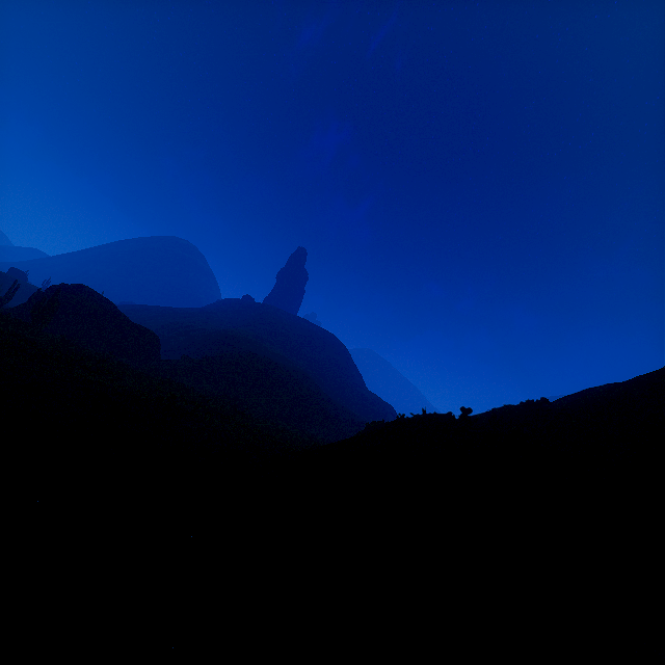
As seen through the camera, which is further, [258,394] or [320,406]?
[320,406]

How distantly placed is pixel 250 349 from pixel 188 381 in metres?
19.8

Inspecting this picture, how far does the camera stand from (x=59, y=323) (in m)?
28.1

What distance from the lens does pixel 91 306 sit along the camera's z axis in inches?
1185

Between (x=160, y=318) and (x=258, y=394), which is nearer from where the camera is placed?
(x=258, y=394)

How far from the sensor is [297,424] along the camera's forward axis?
34250 mm

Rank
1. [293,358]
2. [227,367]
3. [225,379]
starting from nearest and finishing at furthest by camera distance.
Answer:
1. [225,379]
2. [227,367]
3. [293,358]

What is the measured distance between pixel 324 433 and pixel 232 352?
15.9 metres

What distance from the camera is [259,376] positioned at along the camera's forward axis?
3784 cm

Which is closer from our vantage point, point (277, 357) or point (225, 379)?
point (225, 379)

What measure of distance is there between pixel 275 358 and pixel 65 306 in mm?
28929

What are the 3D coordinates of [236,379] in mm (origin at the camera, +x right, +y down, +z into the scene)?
(-10135, 4985, 35062)

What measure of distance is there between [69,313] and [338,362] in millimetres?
54692

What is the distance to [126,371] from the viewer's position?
17781mm

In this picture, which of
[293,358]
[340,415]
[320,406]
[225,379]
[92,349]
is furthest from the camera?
[293,358]

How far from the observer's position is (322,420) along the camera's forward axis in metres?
38.8

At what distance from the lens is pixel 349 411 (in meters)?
52.3

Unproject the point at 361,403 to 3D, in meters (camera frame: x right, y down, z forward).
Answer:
(5.62, 13.99, 65.38)

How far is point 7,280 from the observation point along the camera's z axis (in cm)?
5741

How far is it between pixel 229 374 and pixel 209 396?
10.1m

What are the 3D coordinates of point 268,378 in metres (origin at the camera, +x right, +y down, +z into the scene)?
(-7.48, 5.41, 38.91)

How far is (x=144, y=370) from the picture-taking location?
25.7 m

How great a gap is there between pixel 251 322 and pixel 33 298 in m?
44.8
